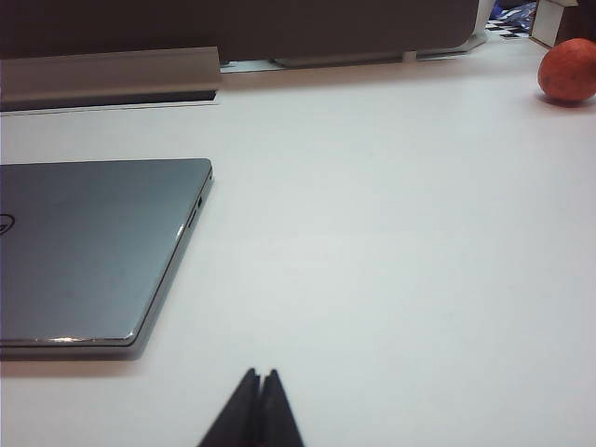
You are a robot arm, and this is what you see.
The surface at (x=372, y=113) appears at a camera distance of 55 centimeters.
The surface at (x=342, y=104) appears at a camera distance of 59 centimeters.
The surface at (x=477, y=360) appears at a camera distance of 24 centimeters.
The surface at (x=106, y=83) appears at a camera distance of 70 centimeters.
